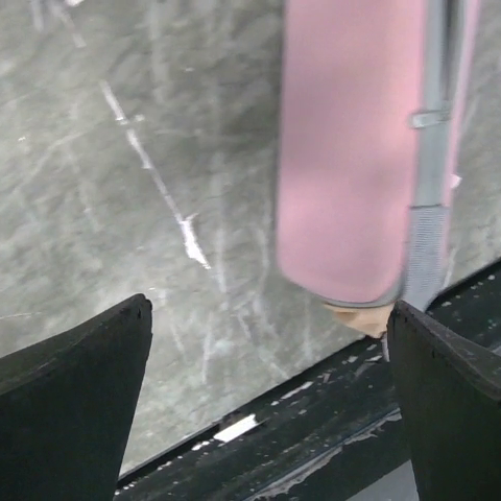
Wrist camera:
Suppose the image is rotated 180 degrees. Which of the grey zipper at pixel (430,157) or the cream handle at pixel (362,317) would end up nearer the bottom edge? the grey zipper
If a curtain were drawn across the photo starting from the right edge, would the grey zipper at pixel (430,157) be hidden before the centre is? yes
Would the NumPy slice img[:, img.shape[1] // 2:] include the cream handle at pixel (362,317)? yes
